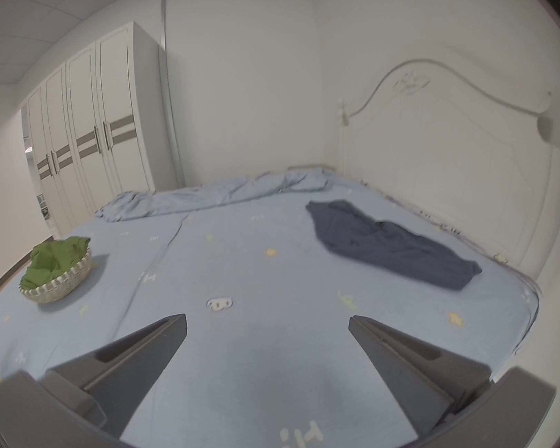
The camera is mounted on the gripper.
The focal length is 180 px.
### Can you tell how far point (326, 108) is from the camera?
155.8 cm.

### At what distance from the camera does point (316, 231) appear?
54.5 cm.

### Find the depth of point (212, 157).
171.5 cm.

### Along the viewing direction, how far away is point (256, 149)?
176.3 cm.

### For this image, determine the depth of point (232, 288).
34.0 cm.

